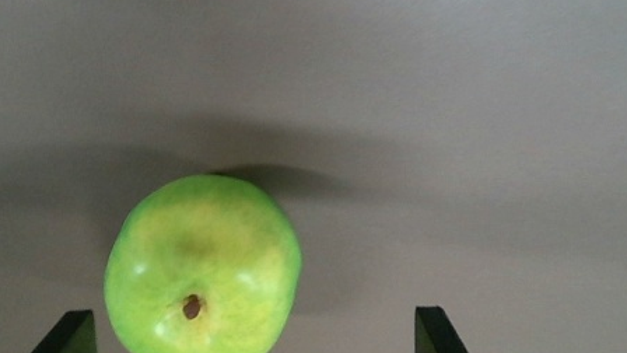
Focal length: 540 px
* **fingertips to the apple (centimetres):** 4.4
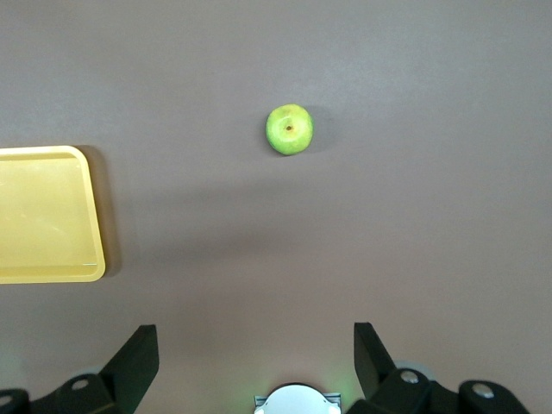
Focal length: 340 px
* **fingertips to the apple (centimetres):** 40.9
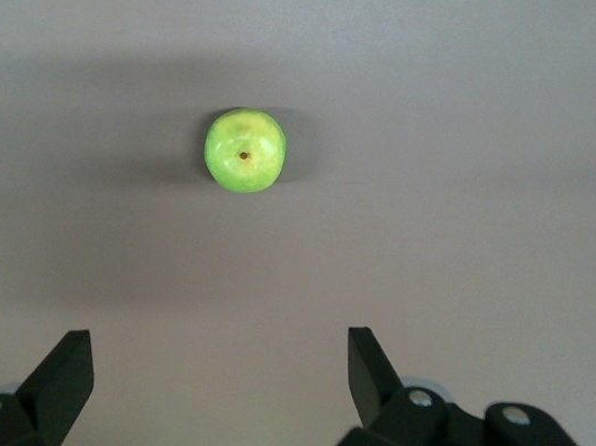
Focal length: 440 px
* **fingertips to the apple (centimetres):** 24.8
